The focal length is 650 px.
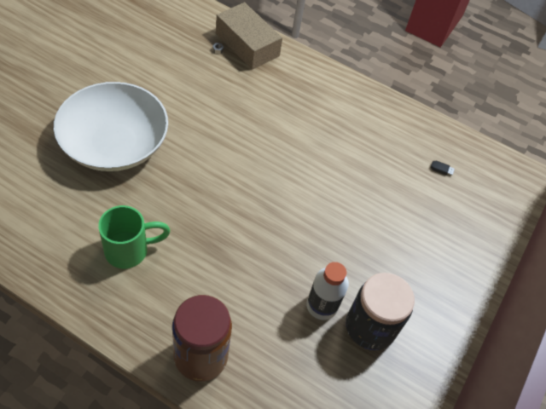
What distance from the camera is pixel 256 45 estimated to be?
1.201 m

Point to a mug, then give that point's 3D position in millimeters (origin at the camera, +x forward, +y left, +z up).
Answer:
(124, 229), at (996, 229, -39)

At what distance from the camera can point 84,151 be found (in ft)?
3.536

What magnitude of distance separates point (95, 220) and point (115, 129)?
0.602ft

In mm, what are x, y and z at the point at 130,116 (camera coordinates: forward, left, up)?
(1128, 249, 155)

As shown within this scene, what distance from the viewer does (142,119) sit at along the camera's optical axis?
3.686ft

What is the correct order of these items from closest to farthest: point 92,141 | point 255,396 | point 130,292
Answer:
point 255,396, point 130,292, point 92,141

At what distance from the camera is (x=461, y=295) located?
1009 mm

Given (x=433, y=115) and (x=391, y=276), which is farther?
(x=433, y=115)

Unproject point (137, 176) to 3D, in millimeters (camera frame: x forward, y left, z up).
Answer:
(1068, 225, 46)

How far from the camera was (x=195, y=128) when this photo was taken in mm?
1139

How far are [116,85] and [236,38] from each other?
25.3cm

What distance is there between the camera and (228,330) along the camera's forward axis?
80.1 cm

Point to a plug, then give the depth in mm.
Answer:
(441, 168), 1135 mm

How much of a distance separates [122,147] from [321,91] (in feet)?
1.271

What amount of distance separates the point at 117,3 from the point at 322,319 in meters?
0.772

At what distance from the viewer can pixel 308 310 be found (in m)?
0.967

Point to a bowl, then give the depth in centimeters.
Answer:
[111,126], 111.6 centimeters

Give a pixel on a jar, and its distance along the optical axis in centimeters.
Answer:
[380,311], 86.1 centimeters

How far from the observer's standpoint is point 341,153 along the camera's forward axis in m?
1.141
